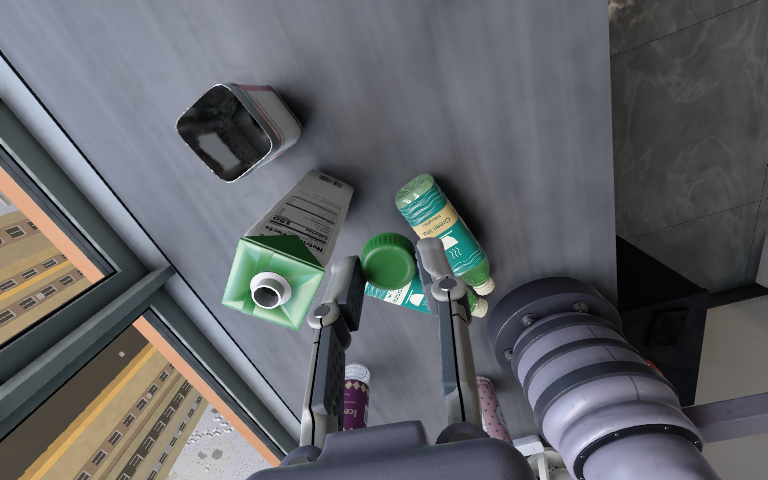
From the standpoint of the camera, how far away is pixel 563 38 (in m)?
0.339

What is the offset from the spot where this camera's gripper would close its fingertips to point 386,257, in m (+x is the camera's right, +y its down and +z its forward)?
(-0.001, -0.010, 0.004)

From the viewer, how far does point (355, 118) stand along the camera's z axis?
15.00 inches

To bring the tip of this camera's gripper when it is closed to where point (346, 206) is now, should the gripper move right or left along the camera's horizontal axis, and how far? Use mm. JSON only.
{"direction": "left", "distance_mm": 47}

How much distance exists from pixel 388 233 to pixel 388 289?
0.027 metres

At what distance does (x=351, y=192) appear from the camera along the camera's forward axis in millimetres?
397

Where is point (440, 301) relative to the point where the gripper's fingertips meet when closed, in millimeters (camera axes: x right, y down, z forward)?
(17, 3, -30)

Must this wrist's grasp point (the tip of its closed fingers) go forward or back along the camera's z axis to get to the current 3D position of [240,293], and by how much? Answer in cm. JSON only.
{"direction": "forward", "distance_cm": 10.6}

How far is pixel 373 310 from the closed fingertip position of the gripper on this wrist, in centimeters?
40.9

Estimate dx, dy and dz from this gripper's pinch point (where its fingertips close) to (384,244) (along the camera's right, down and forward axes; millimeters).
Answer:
(-2, -15, 2)

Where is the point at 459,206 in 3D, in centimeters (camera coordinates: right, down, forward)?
(11.1, -4.9, 43.3)

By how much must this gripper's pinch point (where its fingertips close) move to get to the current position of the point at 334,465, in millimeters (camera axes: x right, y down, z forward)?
(-11, 23, -76)

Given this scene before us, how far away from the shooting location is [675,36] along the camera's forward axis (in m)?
1.034

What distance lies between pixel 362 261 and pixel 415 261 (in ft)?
0.079

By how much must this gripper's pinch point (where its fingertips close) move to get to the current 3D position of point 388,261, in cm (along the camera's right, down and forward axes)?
(0.0, -0.8, 0.5)

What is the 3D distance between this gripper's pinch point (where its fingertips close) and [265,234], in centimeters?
14.0

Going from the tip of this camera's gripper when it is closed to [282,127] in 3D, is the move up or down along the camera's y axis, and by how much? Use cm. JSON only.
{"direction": "up", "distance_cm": 14.1}

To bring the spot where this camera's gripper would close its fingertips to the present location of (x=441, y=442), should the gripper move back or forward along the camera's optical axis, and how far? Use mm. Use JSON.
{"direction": "back", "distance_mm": 70}

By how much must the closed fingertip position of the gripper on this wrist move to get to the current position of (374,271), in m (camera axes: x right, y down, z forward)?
(-0.007, -0.003, 0.008)

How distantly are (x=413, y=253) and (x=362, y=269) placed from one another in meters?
0.025
